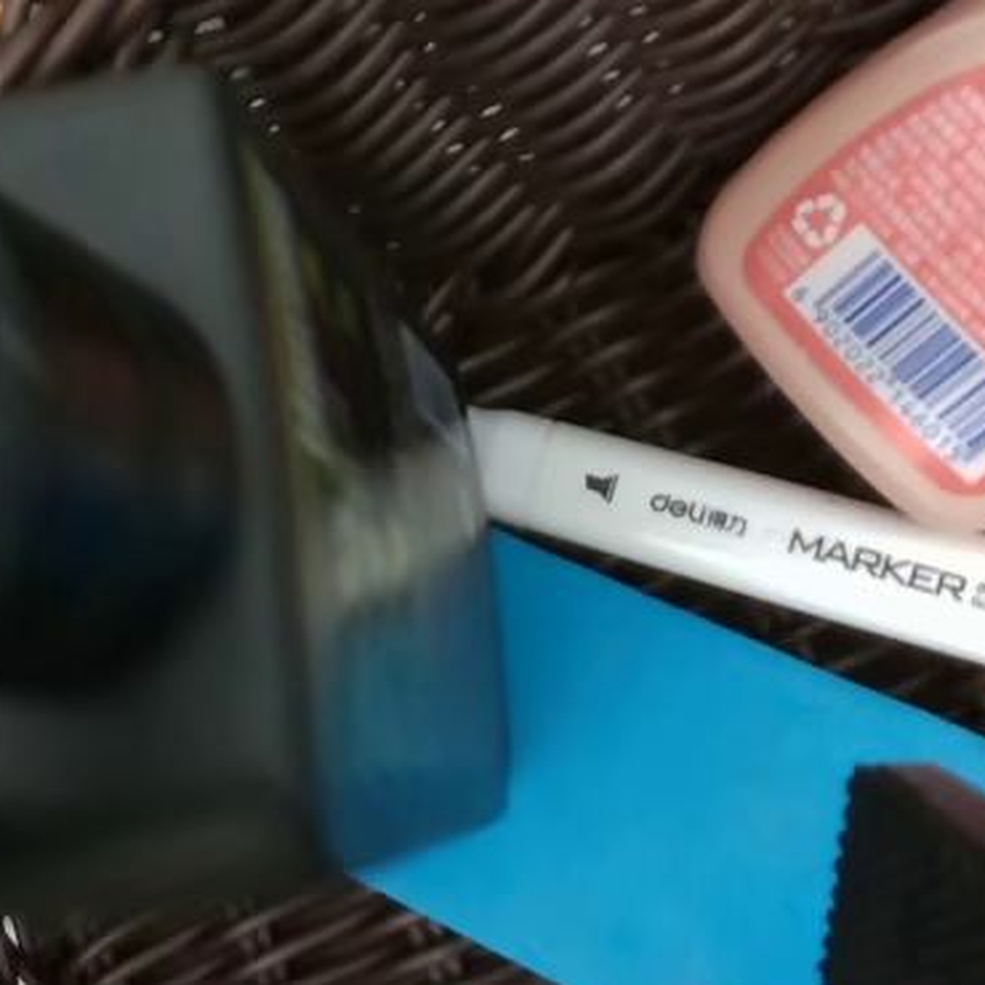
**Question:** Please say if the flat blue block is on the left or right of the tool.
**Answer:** Right.

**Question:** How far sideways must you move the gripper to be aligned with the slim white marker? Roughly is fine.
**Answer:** It comes to 63 mm to the right.

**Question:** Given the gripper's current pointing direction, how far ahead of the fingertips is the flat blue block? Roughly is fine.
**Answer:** 68 mm more.

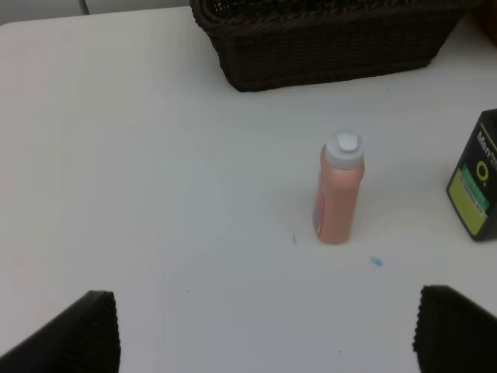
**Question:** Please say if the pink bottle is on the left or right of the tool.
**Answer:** Right.

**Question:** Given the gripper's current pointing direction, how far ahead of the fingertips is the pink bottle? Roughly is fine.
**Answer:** 226 mm more.

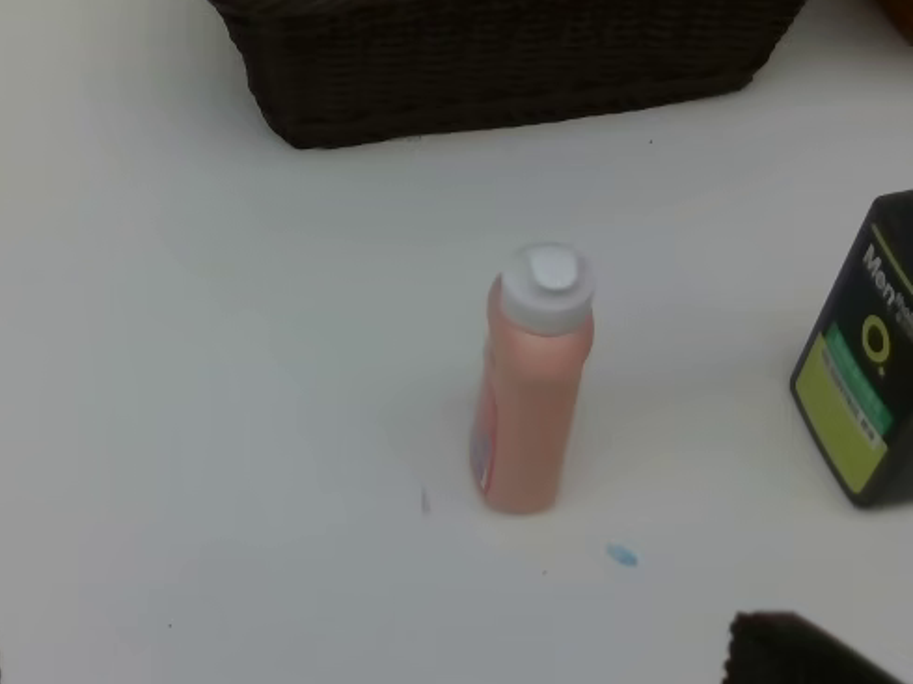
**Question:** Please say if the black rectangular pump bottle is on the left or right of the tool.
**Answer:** Right.

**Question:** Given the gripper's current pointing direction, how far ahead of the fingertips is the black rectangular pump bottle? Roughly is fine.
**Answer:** 257 mm more.

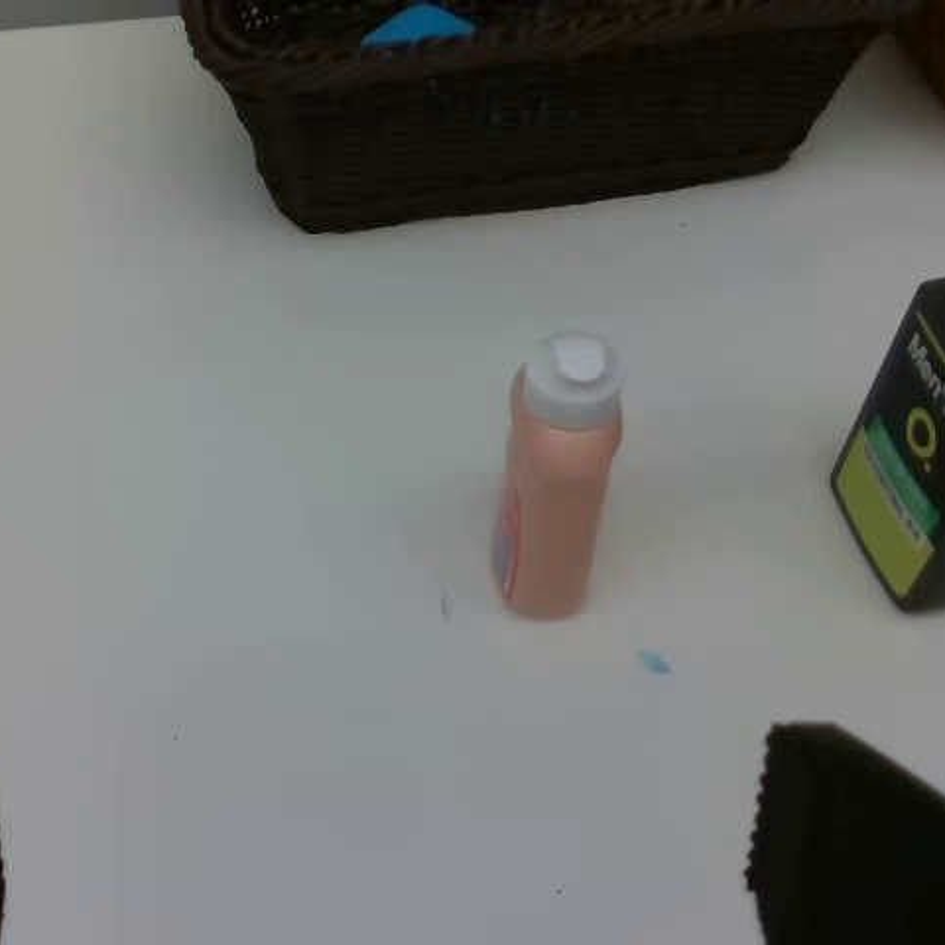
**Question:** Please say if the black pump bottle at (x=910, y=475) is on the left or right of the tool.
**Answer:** Right.

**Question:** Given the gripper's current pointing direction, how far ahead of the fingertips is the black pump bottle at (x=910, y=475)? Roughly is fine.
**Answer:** 255 mm more.

